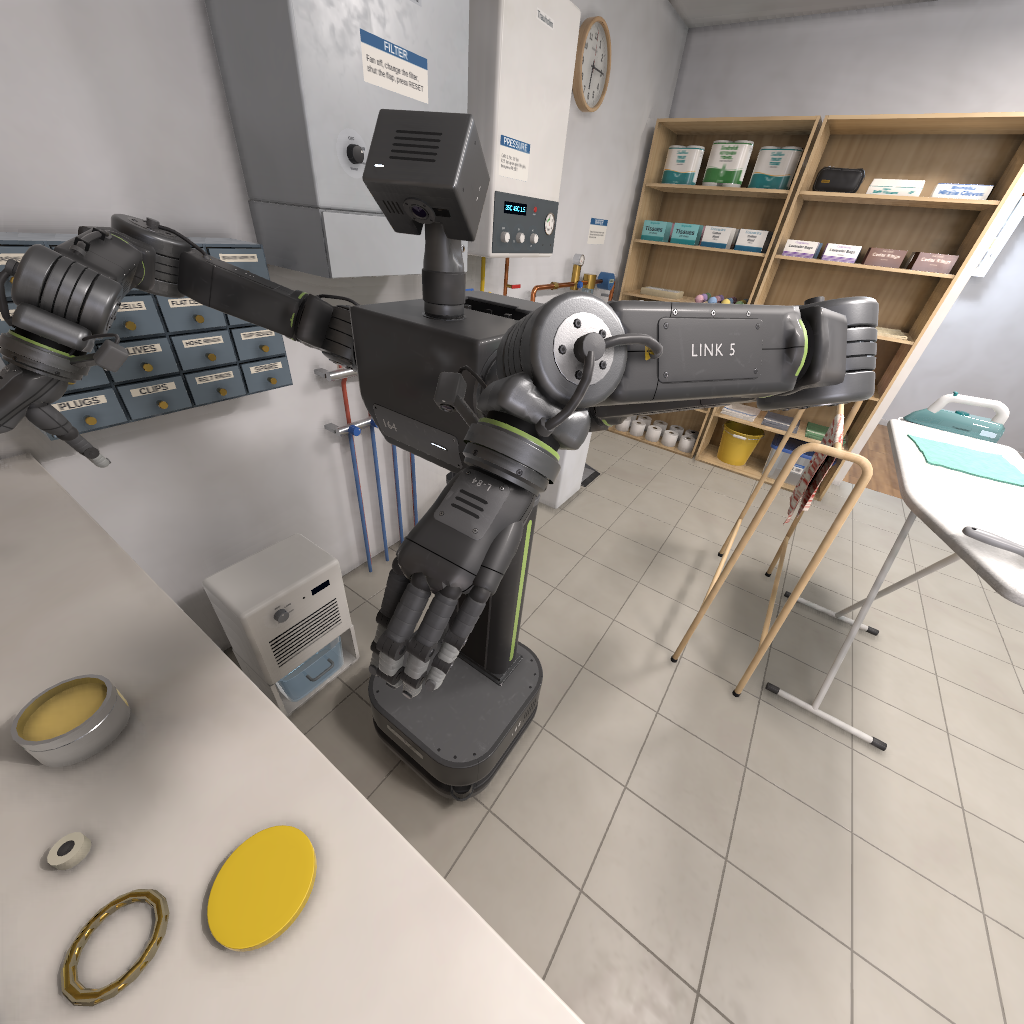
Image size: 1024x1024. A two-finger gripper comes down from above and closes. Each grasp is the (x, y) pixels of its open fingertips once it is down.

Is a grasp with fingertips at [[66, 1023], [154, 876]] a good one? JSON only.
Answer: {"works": true}

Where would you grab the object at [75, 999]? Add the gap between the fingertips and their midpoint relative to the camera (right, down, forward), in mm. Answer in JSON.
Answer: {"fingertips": [[78, 1021], [153, 878]], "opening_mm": 83, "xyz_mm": [-325, 358, 345]}

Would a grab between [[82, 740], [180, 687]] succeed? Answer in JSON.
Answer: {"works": false, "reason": "finger_hits_object"}

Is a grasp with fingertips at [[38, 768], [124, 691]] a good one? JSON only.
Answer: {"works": true}

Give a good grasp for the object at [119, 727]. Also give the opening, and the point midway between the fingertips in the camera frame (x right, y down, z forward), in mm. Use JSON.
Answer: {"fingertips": [[29, 762], [129, 694]], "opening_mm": 90, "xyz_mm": [-486, 243, 472]}

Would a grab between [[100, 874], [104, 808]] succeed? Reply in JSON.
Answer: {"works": false, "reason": "slips"}

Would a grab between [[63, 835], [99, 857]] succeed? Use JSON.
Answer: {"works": true}

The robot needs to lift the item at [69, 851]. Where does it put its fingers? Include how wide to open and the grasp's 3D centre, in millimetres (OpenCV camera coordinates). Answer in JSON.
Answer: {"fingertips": [[42, 884], [102, 825]], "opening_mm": 47, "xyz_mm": [-407, 317, 387]}

